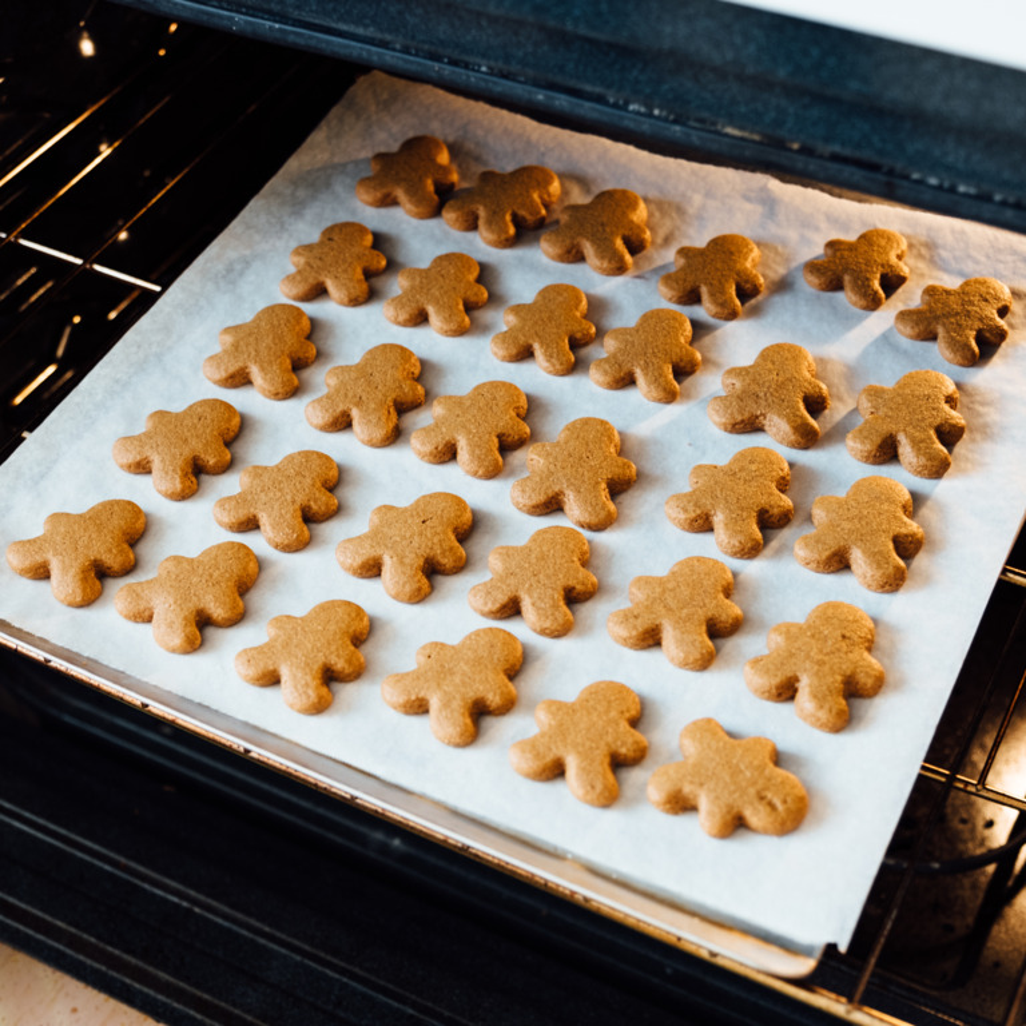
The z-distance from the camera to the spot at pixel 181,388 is 0.92 m.
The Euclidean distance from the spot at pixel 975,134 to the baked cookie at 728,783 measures 0.31 m.
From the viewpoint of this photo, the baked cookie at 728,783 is 0.75 m away.
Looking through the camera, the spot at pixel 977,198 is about 0.57 m away.
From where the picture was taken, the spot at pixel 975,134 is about 0.56 m away.
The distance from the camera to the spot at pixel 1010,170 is 0.57 m.
